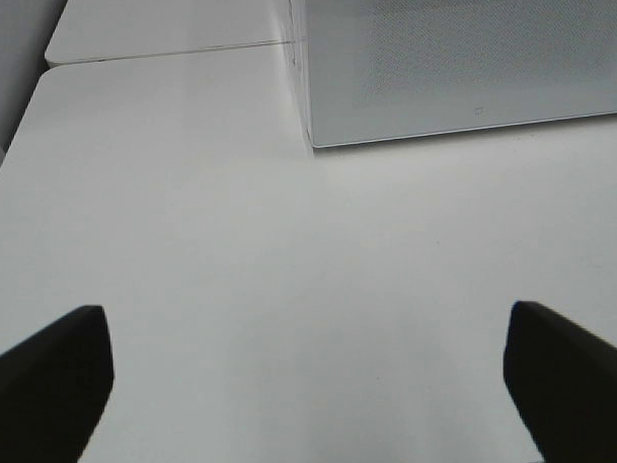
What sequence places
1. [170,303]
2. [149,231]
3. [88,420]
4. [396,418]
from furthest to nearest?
[149,231]
[170,303]
[396,418]
[88,420]

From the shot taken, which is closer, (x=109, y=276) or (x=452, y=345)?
(x=452, y=345)

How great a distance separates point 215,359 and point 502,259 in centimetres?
25.2

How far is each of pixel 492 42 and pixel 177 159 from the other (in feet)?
1.091

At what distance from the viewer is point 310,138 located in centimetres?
50.8

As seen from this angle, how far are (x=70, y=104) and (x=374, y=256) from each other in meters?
0.424

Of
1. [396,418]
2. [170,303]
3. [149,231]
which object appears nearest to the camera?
[396,418]

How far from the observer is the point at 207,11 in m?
0.737

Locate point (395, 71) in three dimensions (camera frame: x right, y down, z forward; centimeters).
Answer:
(8.0, -14.6, 45.2)

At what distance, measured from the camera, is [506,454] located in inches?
13.30

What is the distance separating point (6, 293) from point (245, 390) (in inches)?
9.18

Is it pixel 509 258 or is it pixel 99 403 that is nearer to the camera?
pixel 99 403

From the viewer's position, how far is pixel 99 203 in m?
0.502

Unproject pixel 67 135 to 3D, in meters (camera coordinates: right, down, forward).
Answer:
(-0.275, -0.110, 0.572)

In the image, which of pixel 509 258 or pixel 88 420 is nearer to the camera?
pixel 88 420

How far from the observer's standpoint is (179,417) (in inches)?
14.33

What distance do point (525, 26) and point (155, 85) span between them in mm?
427

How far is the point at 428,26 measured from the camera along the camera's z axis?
0.422 m

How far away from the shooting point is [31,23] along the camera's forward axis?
2.250ft

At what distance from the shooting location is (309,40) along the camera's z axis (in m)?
0.416

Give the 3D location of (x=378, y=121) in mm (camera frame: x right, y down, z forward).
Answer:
(70, -110, 493)

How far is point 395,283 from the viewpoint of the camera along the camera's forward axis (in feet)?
1.390

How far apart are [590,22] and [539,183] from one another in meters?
0.149
